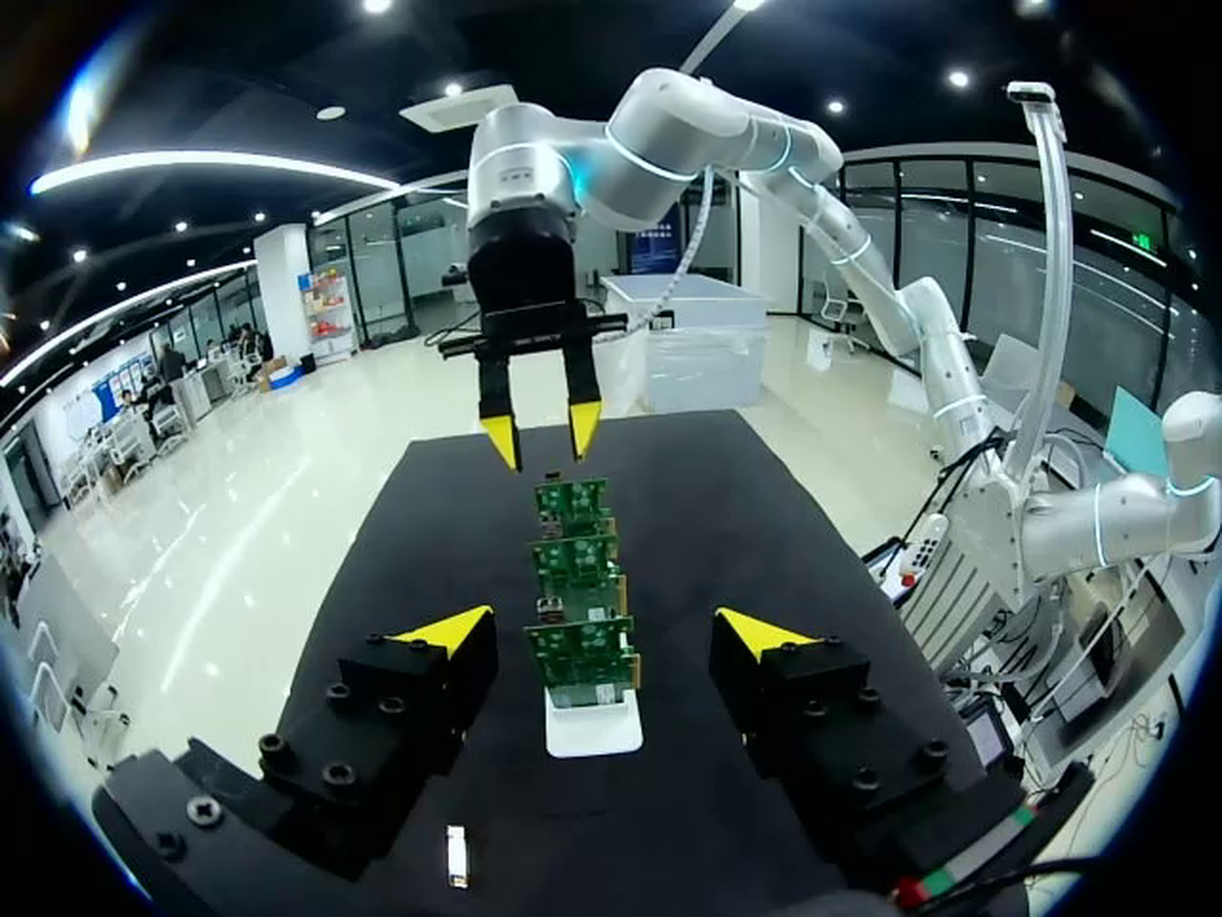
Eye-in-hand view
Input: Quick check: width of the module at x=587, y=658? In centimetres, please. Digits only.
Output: 7.2
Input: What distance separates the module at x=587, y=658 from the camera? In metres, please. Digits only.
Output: 0.242
